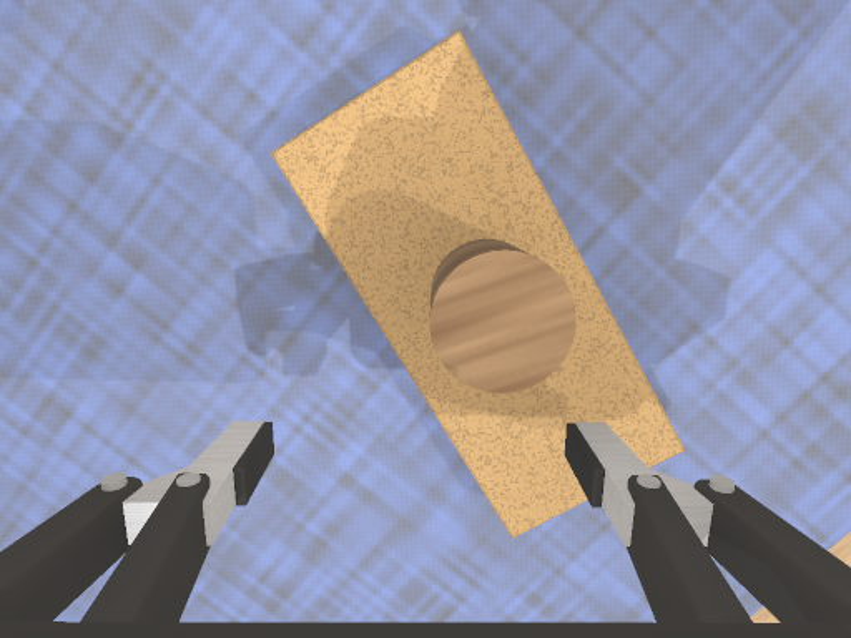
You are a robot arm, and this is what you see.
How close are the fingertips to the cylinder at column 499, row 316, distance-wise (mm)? 50 millimetres
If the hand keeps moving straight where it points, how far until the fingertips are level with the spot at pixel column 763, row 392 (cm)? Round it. 3 centimetres
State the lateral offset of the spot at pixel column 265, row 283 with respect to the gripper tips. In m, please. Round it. left by 0.05 metres
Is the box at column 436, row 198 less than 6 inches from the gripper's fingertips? yes
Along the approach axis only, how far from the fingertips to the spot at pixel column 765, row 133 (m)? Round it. 0.03 metres
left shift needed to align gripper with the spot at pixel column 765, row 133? no
